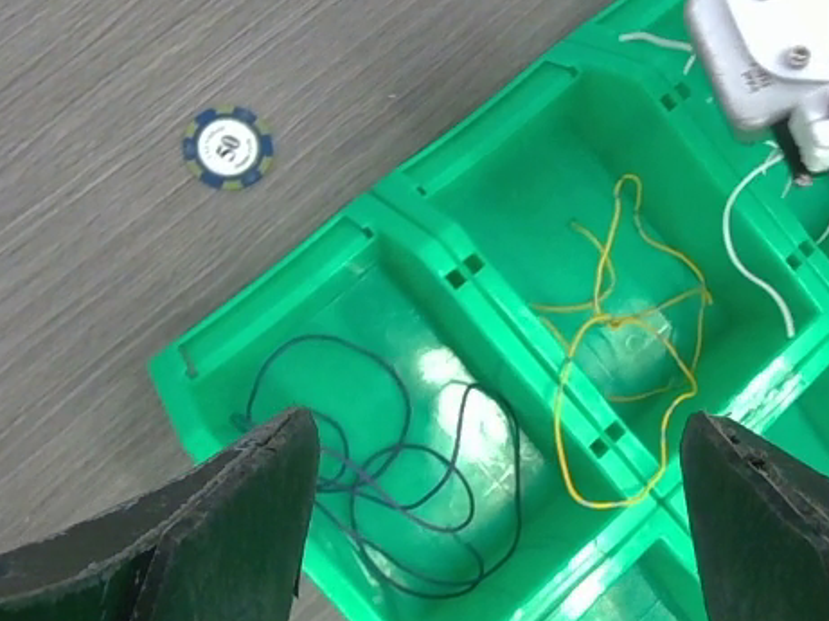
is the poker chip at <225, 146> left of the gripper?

yes

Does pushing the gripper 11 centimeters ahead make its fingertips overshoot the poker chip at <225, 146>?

no

